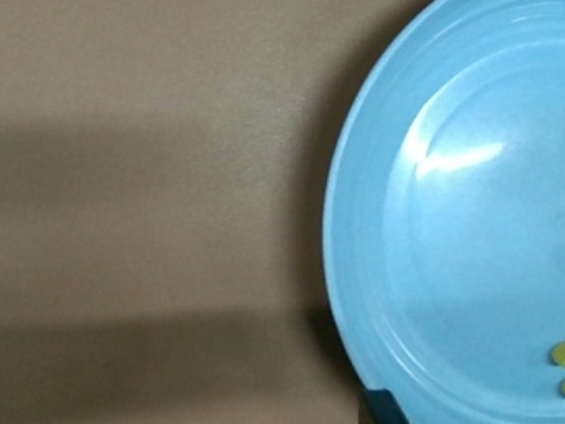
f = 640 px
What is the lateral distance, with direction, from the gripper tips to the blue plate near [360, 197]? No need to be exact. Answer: 63 mm right.
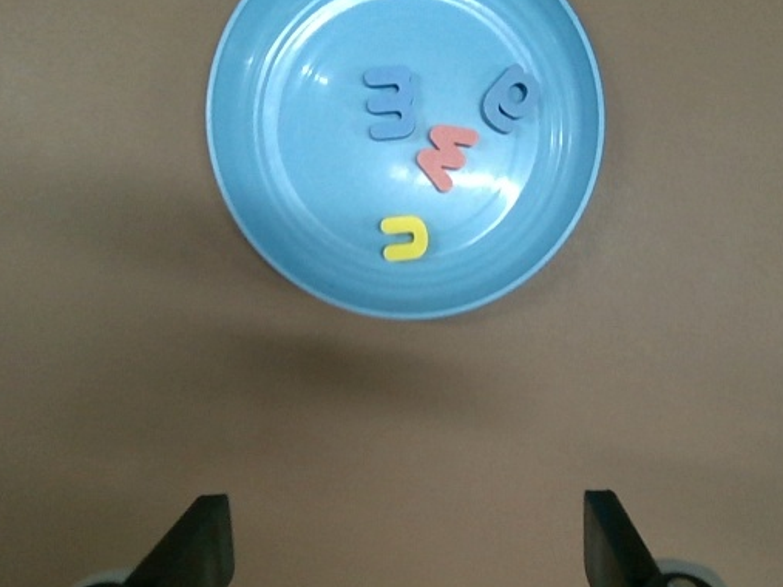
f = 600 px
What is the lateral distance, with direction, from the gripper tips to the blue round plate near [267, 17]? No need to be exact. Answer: 77 mm left.
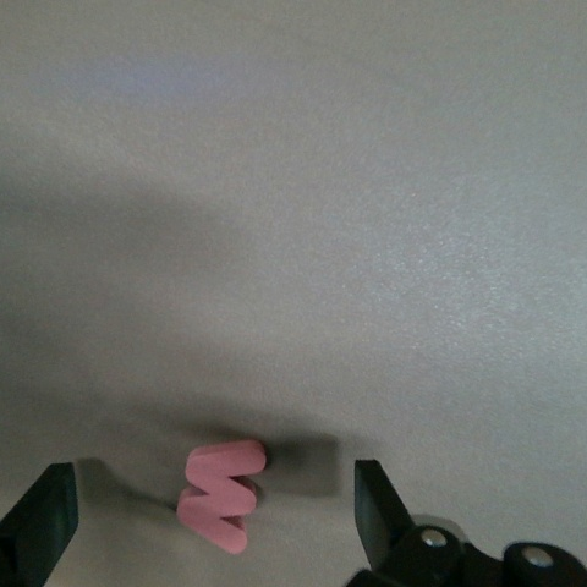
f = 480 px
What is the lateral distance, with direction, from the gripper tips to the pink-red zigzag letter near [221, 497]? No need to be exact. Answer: 3 mm right.
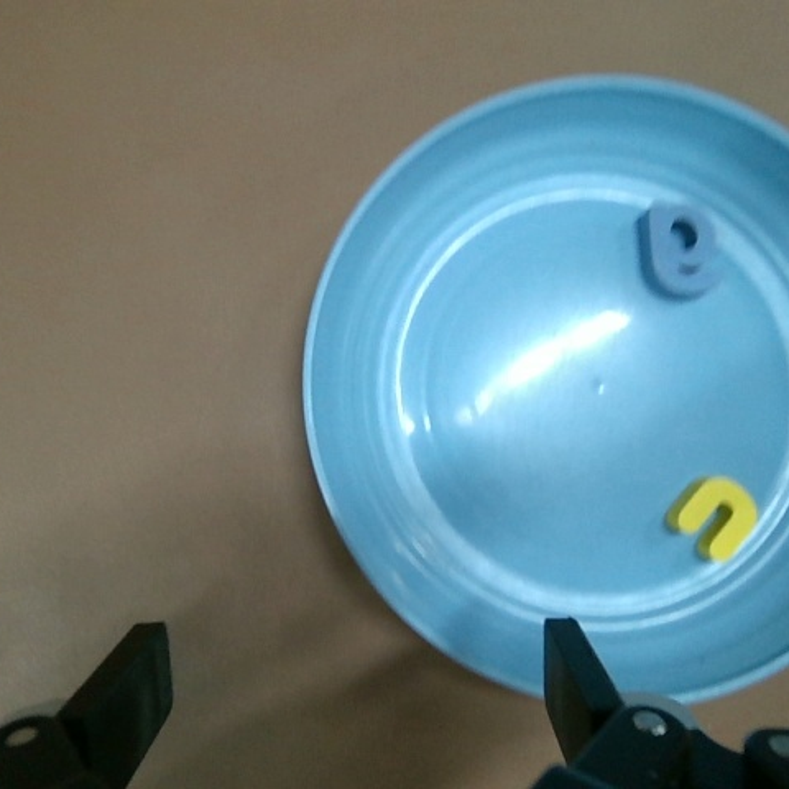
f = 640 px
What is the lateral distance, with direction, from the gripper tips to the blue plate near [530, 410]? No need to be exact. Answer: 56 mm right.
